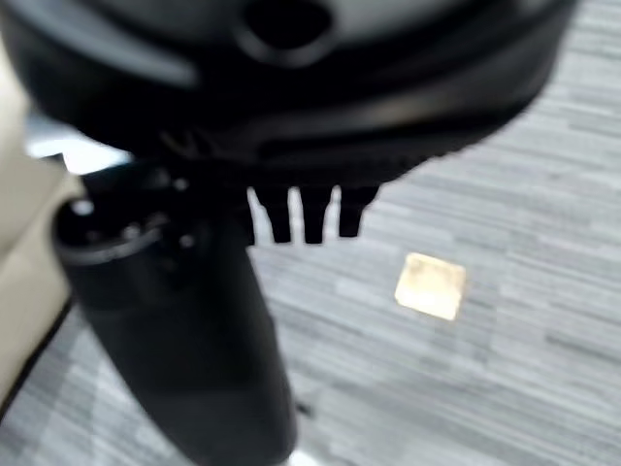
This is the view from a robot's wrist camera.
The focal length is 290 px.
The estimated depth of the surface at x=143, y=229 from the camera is 0.061 metres.
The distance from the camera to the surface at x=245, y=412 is 0.083 metres.
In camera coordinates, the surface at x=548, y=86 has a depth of 0.855 metres.
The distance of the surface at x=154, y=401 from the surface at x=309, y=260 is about 0.692 metres.
